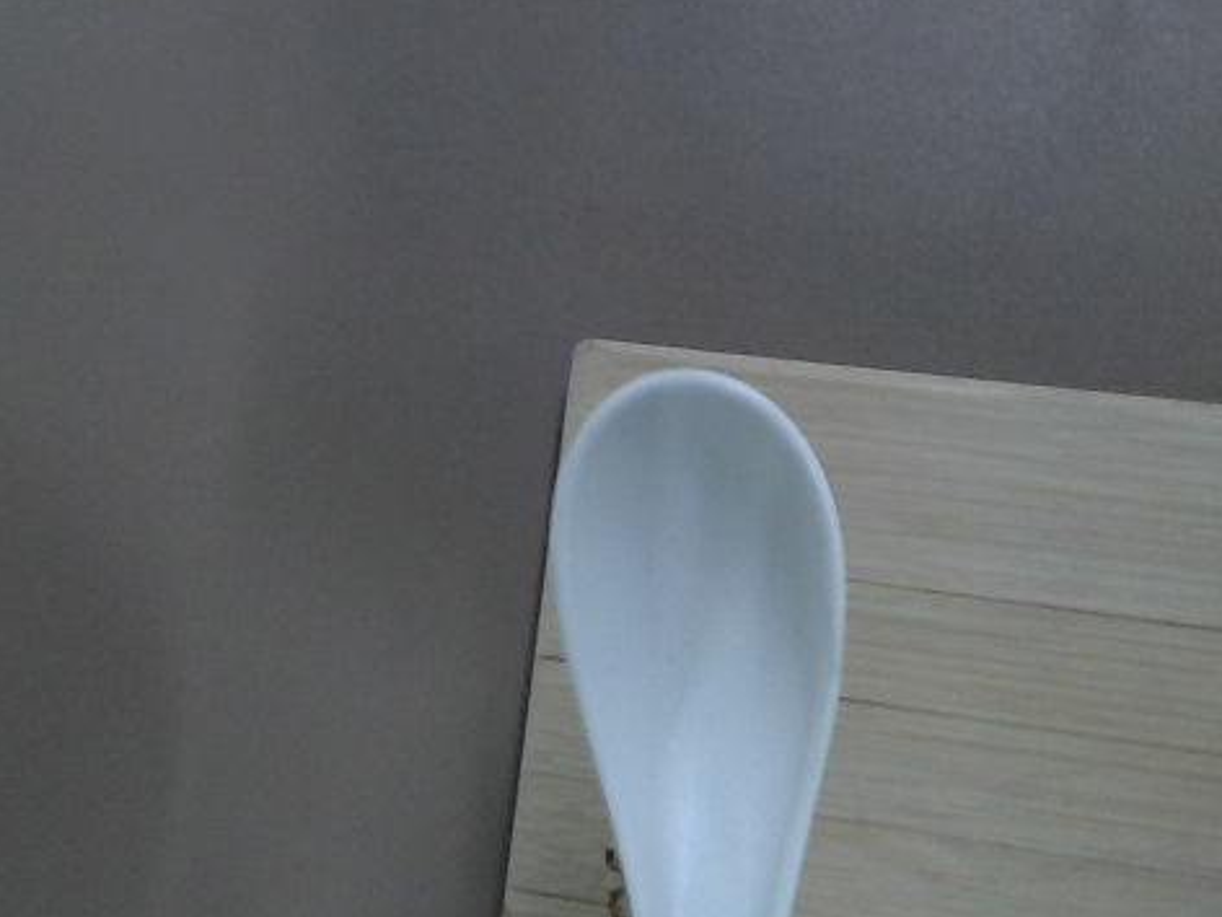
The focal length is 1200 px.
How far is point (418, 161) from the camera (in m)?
0.263
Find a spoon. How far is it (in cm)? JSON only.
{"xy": [695, 540], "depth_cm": 17.0}
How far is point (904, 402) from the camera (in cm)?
23.3
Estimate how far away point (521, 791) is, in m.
0.235
